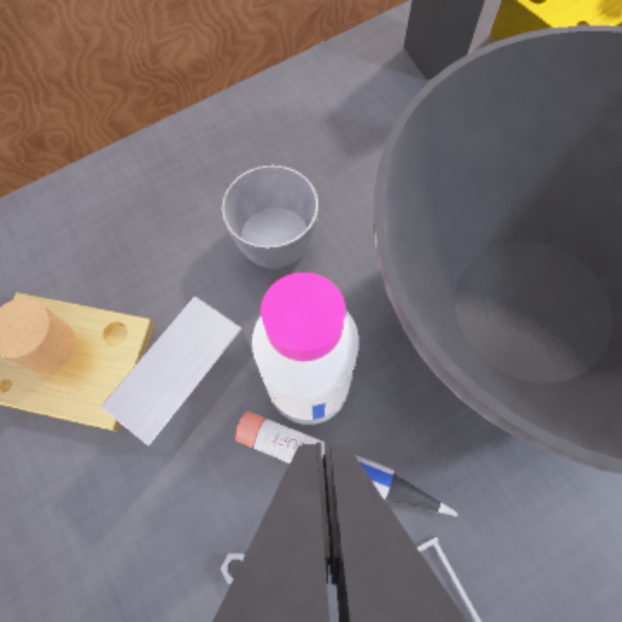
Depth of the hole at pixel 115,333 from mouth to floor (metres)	0.007
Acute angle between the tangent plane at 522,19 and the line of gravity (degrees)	1
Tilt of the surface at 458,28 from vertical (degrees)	0
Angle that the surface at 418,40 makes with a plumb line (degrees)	0
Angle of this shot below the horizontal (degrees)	68
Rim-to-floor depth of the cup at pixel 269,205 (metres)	0.034
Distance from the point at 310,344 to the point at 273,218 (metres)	0.161
